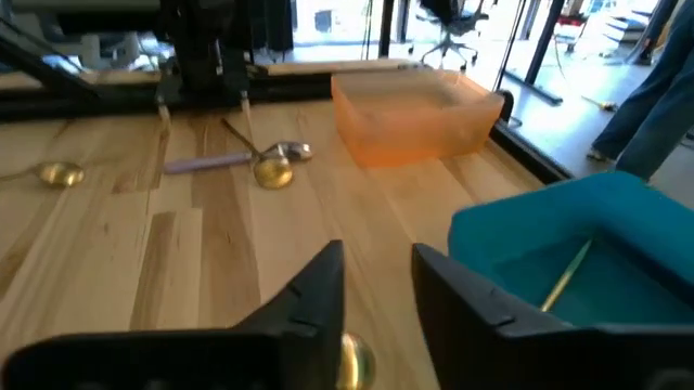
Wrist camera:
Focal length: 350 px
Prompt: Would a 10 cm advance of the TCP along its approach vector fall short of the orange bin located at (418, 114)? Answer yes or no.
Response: Yes

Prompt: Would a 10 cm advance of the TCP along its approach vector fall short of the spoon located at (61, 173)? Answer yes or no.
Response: Yes

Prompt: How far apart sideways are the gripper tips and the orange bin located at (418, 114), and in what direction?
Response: 5.8 cm right to line up with the orange bin located at (418, 114).

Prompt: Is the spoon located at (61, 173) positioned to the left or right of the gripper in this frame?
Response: The answer is left.

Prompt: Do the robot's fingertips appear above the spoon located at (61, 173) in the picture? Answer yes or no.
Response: No.

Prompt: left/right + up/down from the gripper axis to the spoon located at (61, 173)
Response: The sideways and vertical offset from the gripper's axis to the spoon located at (61, 173) is 30.6 cm left and 4.7 cm down.

